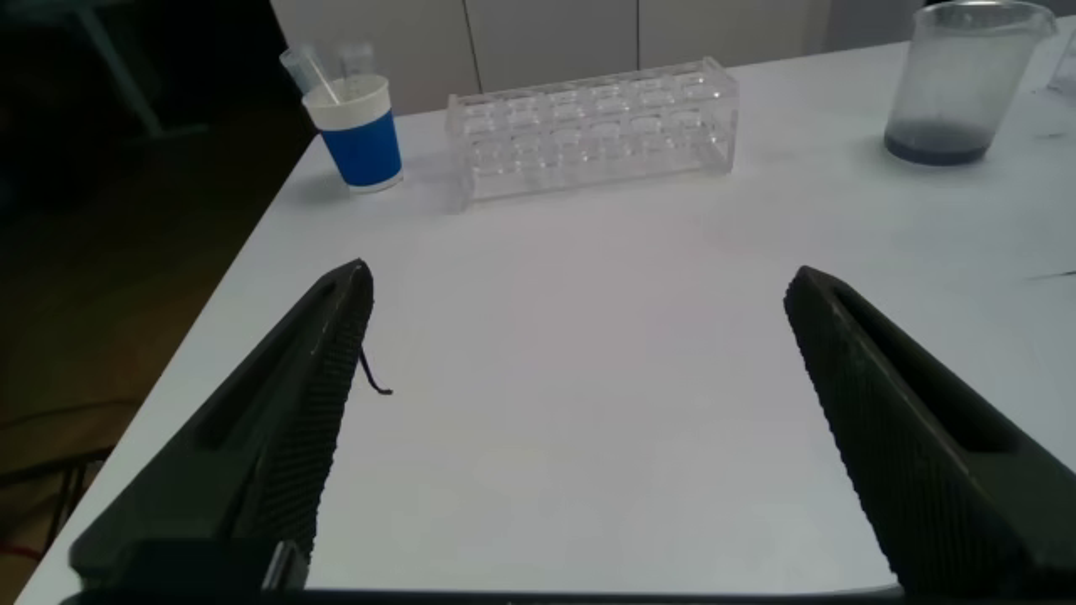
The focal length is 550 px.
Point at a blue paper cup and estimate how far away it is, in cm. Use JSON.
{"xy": [353, 123], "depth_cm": 47.9}
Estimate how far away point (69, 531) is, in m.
0.282
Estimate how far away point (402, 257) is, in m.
0.435
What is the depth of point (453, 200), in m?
0.492
